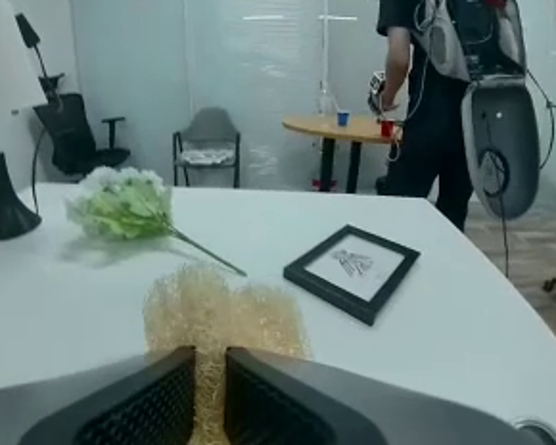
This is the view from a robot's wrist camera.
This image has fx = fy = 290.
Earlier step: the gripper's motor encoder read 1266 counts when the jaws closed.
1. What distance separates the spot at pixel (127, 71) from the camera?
2019 millimeters.
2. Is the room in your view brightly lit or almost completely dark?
The room is brightly lit.
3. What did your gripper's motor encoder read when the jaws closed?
The encoder read 1266 counts.
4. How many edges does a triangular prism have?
Nine edges
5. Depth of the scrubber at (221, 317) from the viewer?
113 millimeters.
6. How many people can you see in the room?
There is one person in view.
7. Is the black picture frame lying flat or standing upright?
The picture frame is lying flat on the white table.
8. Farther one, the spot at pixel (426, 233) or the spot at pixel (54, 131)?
The spot at pixel (54, 131).
